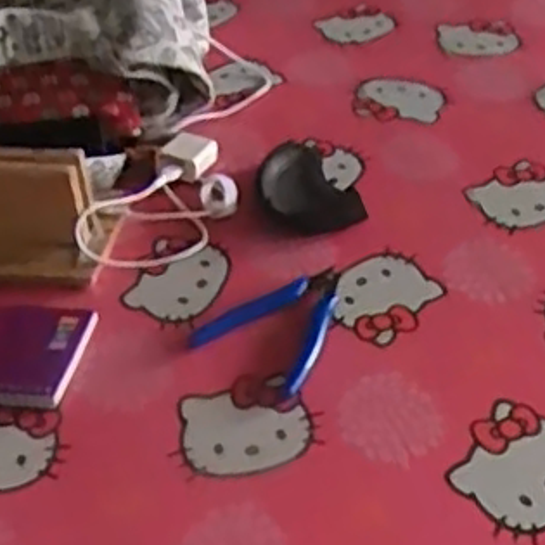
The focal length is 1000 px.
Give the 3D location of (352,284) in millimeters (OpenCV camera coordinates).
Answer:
(56, 8, 699)

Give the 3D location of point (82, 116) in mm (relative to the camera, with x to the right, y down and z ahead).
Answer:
(-159, -131, 832)

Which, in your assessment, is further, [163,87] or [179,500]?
[163,87]

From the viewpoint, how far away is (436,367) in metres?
0.642

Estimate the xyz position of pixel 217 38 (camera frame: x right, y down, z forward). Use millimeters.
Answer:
(-54, -229, 965)

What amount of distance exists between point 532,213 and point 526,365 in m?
0.159

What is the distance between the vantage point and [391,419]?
2.002 ft

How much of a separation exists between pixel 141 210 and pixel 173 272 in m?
0.066

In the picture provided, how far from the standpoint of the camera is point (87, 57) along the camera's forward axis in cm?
81.8

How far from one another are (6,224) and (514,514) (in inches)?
16.51

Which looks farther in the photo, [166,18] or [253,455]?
[166,18]

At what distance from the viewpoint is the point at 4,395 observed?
2.110ft

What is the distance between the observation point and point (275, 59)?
0.969 m

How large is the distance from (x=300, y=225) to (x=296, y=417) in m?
0.178

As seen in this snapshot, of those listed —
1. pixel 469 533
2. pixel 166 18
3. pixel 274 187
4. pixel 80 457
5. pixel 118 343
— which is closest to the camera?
pixel 469 533

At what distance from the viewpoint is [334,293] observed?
0.693 meters

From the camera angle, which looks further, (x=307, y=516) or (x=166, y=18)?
(x=166, y=18)

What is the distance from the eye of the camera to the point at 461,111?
0.865 meters

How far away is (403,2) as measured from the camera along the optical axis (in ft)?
3.337

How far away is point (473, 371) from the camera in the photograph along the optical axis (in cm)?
63.6

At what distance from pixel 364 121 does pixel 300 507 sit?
402 mm

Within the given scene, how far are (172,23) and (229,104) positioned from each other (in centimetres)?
8.9

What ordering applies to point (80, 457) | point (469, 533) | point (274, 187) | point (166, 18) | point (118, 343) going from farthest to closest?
point (166, 18)
point (274, 187)
point (118, 343)
point (80, 457)
point (469, 533)
